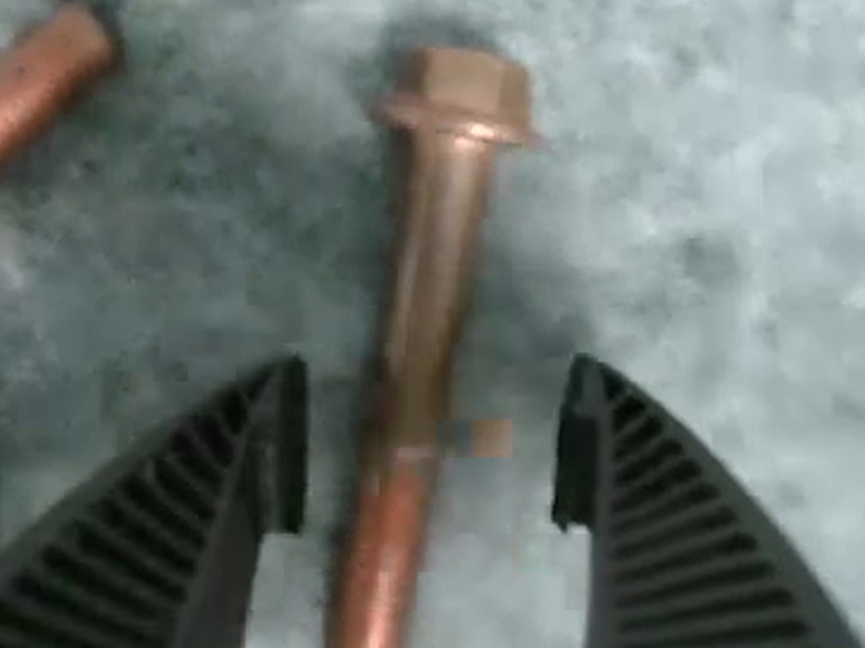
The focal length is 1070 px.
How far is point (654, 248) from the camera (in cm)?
12.4
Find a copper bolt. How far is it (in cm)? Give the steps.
Pixel: (432, 313)
Endpoints: (326, 629), (475, 47)
Size in the image = √((475 − 326)² + (629 − 47)²) = 601 px
True size ≈ 6.9 cm
Depth = focal length × true size ÷ size in the image = 1070 × 6.9 ÷ 601 = 12.3 cm
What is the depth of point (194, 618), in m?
0.087
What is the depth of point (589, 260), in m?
0.125
